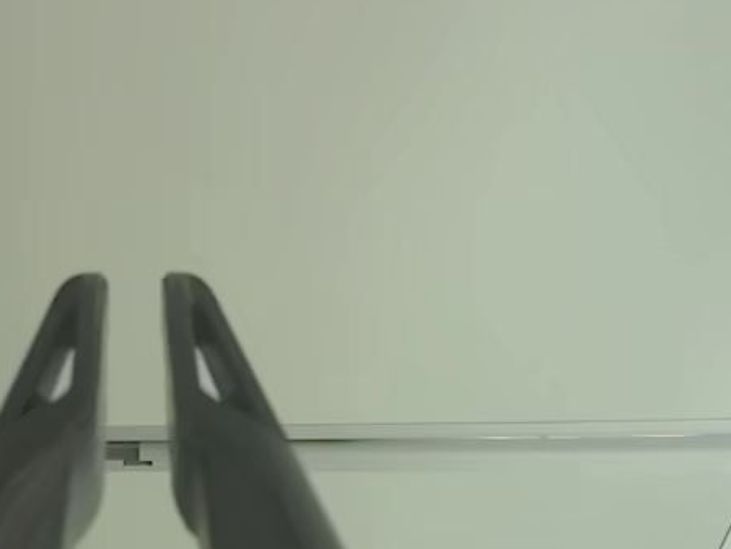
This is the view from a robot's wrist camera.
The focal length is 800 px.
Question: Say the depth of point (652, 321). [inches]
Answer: 37 inches

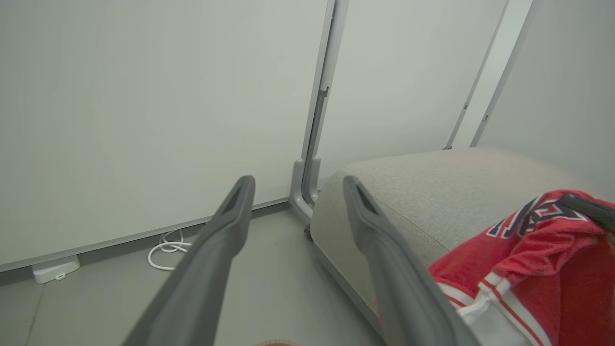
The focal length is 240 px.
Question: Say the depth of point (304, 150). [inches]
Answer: 34 inches

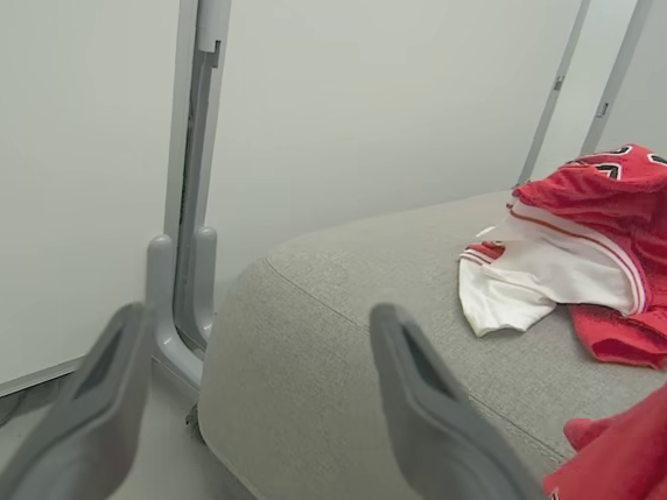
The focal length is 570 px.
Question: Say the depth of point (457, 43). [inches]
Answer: 44 inches

